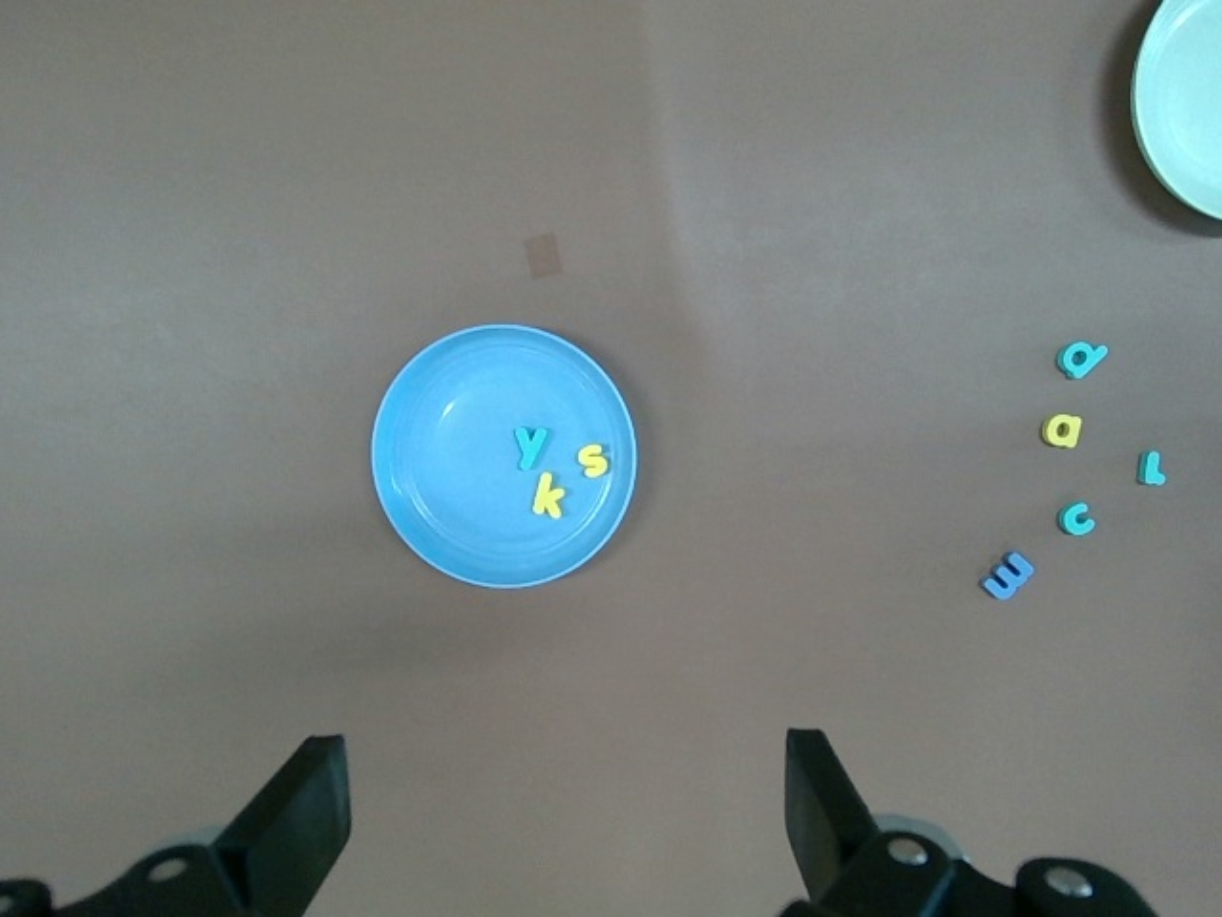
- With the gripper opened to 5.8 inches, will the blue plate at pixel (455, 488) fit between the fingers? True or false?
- False.
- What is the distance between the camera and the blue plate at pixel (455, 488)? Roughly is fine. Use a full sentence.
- In camera coordinates, the blue plate at pixel (455, 488) has a depth of 23 inches.
